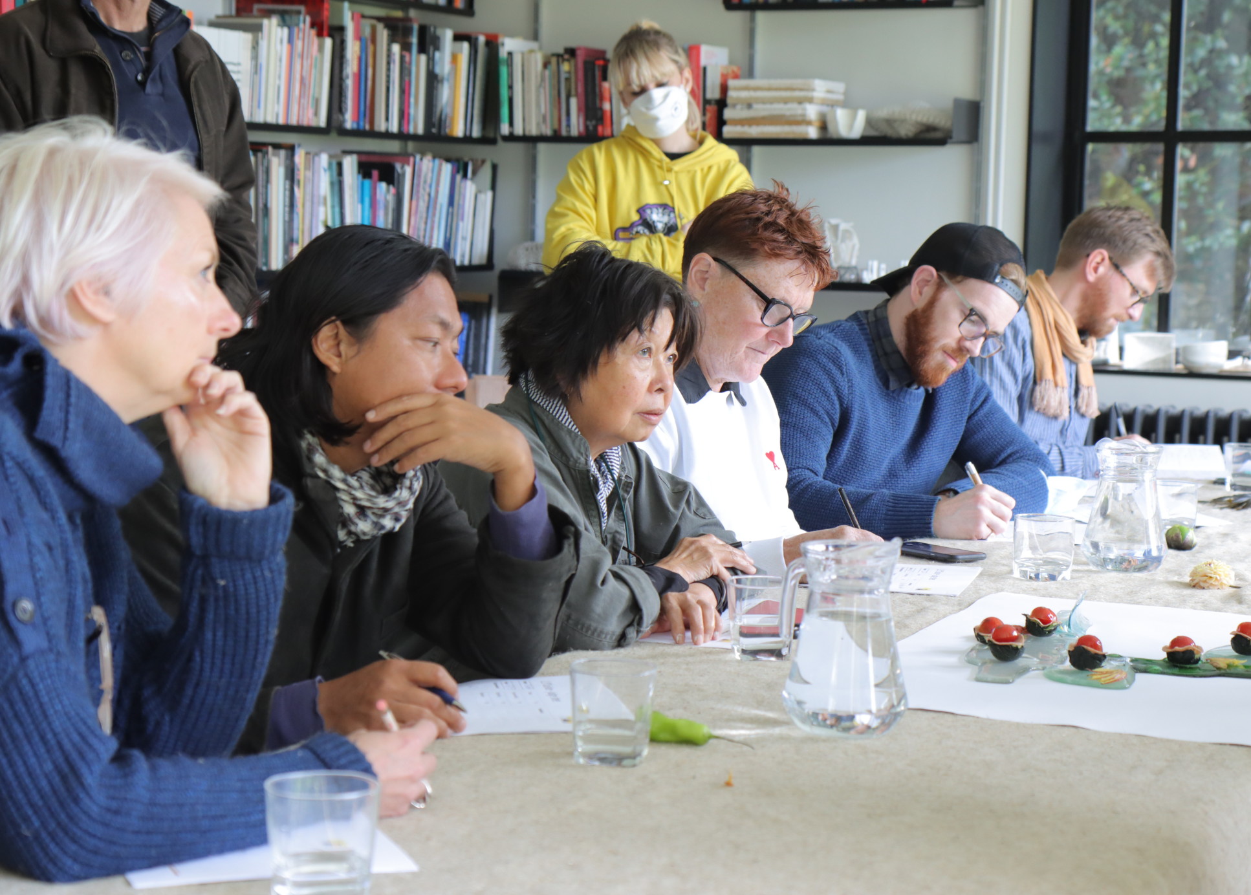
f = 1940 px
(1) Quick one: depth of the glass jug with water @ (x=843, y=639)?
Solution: The camera is 182 cm from the glass jug with water @ (x=843, y=639).
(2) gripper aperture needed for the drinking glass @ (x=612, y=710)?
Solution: Looks like 7 cm.
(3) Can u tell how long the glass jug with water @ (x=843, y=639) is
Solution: Looks like 18 cm.
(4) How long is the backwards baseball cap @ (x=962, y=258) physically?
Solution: Around 26 cm long.
